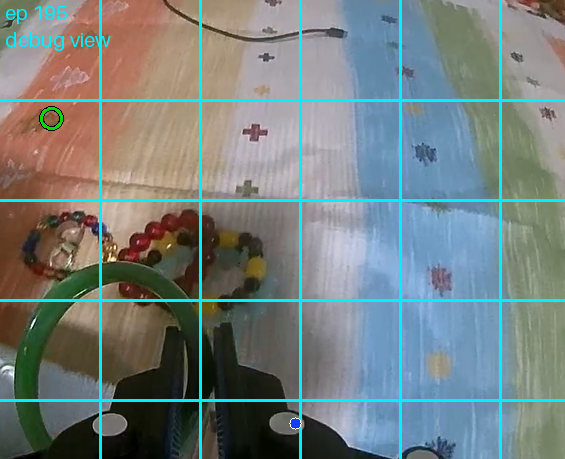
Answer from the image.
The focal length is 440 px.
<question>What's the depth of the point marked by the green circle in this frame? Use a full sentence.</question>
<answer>In camera coordinates, the point marked by the green circle has a depth of 33.7 centimeters.</answer>
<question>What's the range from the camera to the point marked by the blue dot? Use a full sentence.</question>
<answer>Looking through the camera, the point marked by the blue dot is about 7.9 centimeters away.</answer>
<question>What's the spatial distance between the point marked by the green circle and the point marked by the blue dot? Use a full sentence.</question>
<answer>The straight-line distance between the point marked by the green circle and the point marked by the blue dot is 35.7 centimeters.</answer>
